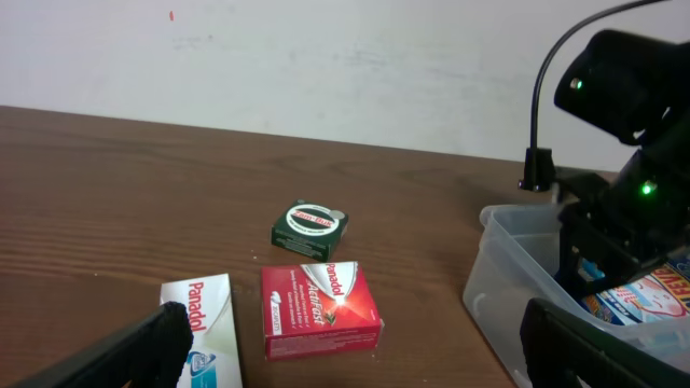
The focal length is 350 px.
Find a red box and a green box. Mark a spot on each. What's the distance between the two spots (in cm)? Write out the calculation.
Red box: pixel (321, 319), depth ≈ 26.1 cm
Green box: pixel (309, 227), depth ≈ 36.0 cm
Offset in the image plane ≈ 6.2 cm
Depth offset = 36.0 − 26.1 = 9.9 cm
Distance = √(offset in the image plane² + depth offset²) = √(6.2² + 9.9²) = 11.7 cm
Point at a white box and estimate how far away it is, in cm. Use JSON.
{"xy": [211, 365], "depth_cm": 22.1}
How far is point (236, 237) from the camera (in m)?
0.371
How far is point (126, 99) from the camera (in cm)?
56.3
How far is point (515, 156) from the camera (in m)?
0.657
